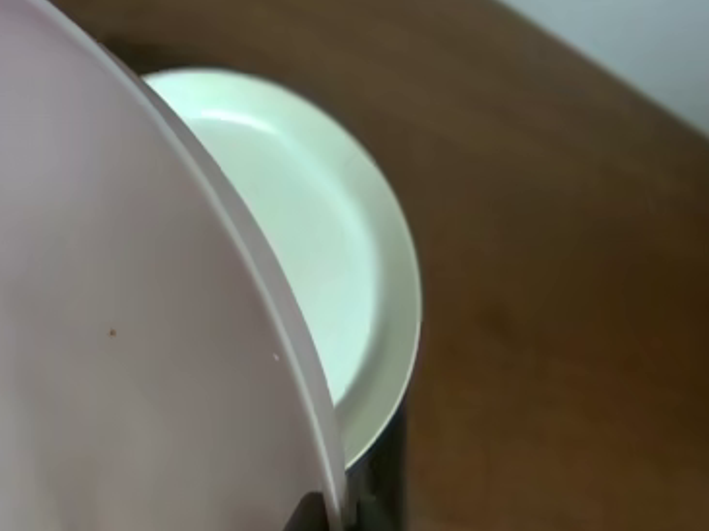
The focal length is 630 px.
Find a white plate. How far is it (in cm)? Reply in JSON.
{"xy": [308, 181], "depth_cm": 32.2}
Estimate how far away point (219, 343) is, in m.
0.105
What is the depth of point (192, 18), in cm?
32.8
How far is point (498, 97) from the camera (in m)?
0.456
